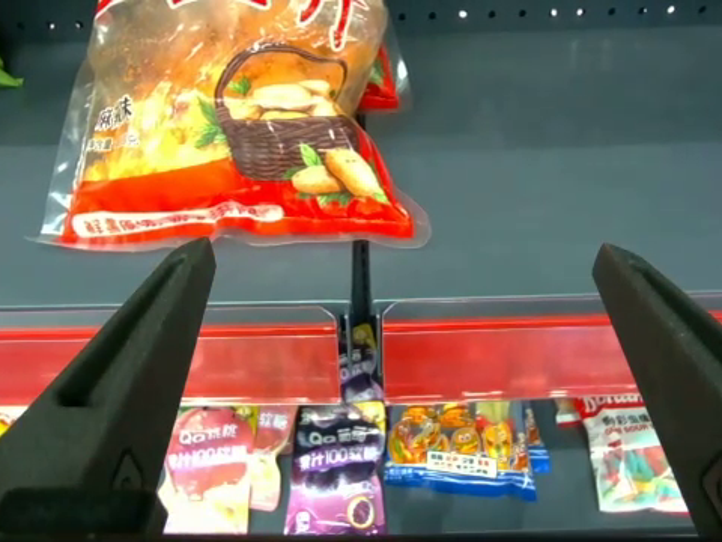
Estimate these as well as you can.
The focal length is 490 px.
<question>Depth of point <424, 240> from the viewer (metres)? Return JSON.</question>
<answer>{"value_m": 0.308}</answer>
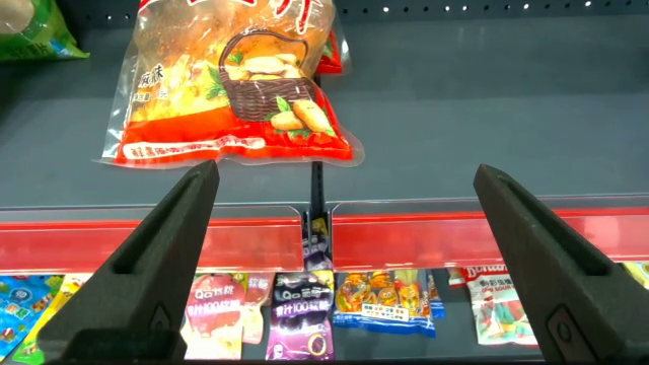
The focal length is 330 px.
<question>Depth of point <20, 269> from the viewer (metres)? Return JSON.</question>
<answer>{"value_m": 0.302}</answer>
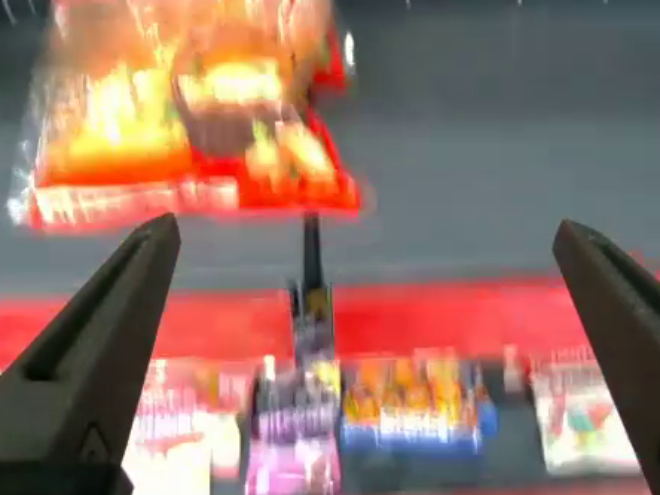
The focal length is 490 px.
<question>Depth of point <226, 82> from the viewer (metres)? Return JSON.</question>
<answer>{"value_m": 0.308}</answer>
